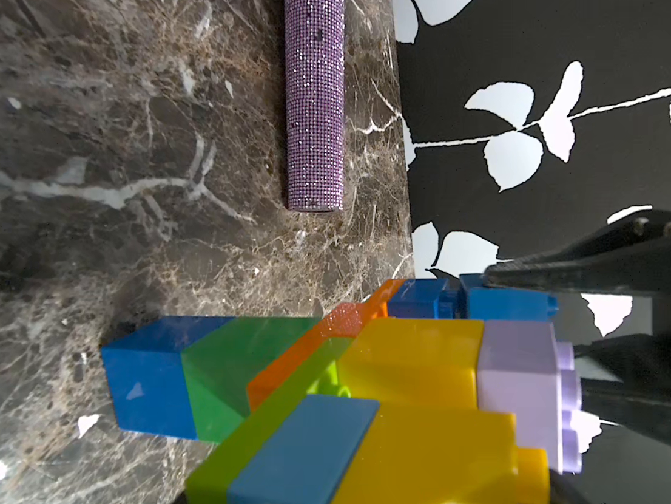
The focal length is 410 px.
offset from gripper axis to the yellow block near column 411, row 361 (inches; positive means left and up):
[-0.4, 0.7]
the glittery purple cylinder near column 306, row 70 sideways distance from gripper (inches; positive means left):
1.6
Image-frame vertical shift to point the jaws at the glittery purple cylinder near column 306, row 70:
up
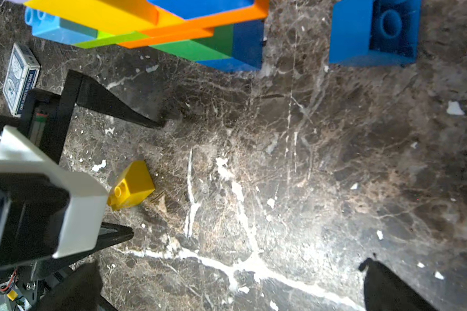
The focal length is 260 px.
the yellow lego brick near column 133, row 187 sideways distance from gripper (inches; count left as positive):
3.5
